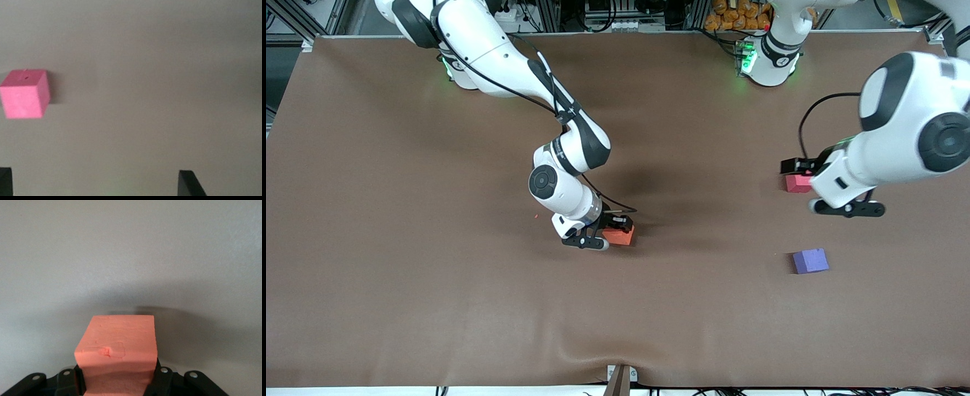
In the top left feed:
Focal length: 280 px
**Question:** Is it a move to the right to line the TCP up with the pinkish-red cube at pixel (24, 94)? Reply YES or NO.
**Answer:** NO

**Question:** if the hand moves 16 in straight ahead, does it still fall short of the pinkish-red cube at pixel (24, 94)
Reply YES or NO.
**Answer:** NO

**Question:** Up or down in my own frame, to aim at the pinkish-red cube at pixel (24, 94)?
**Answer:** up

